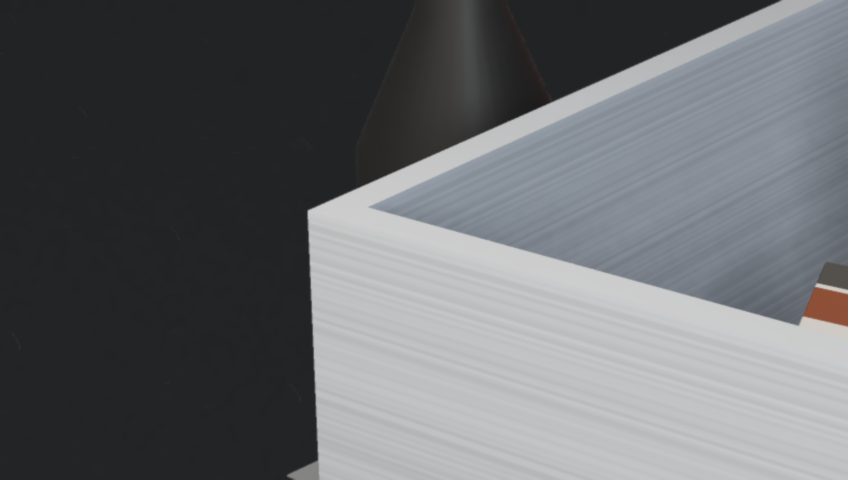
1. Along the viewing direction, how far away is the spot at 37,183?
3.34 metres.
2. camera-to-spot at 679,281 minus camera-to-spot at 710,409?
Around 0.22 metres deeper.
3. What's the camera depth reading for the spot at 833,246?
Estimated at 0.99 metres.
